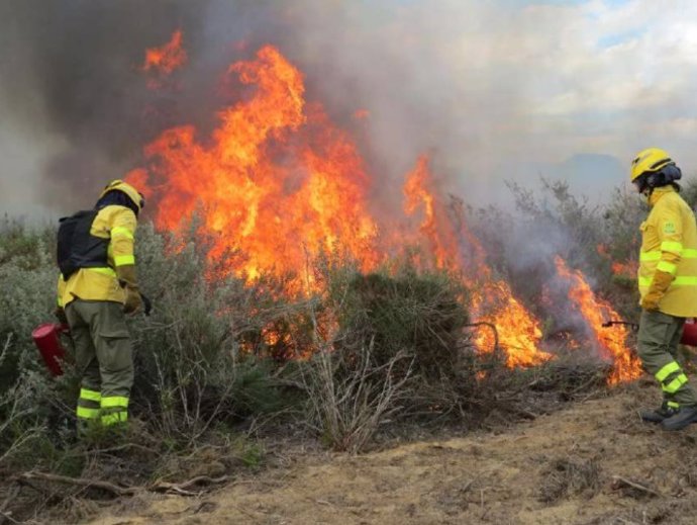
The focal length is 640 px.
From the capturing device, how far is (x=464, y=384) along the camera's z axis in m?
5.62

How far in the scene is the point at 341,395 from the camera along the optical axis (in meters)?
5.41

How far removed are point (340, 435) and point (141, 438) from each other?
1.43 metres

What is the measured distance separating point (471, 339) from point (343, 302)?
1.23 meters

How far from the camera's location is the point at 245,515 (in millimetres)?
3543

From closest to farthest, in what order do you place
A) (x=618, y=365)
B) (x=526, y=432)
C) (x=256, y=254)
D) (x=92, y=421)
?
1. (x=92, y=421)
2. (x=526, y=432)
3. (x=618, y=365)
4. (x=256, y=254)

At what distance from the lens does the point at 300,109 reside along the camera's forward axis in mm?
10734

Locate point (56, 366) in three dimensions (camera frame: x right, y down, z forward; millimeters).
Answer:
(-2186, 778, 4785)

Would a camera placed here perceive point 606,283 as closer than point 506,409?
No

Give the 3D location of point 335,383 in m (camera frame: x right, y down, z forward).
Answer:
(-0.11, 1.03, 5.45)

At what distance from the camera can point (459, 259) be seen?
976 cm

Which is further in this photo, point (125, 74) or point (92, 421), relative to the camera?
point (125, 74)

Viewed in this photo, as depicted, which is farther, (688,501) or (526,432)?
(526,432)

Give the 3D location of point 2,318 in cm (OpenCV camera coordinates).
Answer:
(-276, 44, 510)

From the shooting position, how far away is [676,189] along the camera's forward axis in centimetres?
518

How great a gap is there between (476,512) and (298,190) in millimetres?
6969

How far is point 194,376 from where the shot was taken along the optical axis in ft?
16.7

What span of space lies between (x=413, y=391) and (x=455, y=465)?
1.18m

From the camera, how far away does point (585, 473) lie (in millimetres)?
3789

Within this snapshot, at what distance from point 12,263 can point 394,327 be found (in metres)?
3.90

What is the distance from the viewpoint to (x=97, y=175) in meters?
12.6

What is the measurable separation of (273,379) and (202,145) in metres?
6.12

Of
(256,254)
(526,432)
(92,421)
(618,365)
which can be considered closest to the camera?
(92,421)
